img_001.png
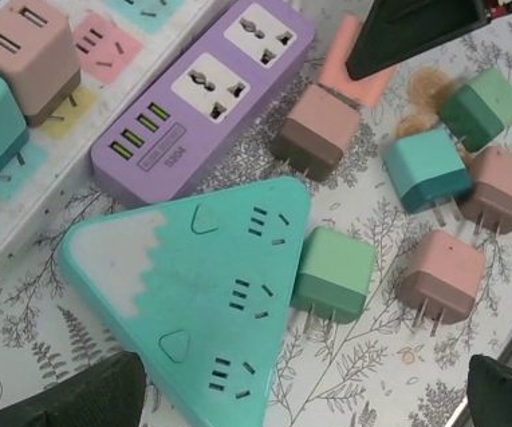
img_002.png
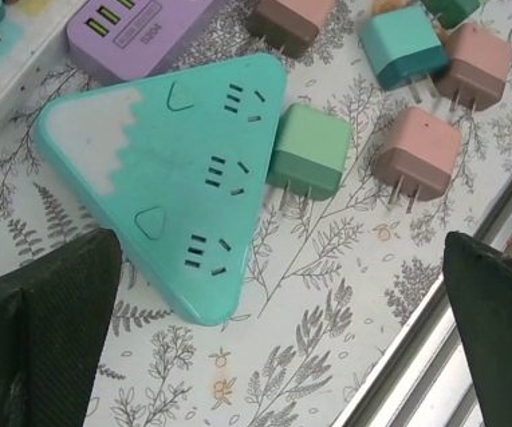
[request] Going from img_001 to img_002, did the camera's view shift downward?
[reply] yes
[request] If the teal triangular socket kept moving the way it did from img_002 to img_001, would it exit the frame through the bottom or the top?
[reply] the bottom
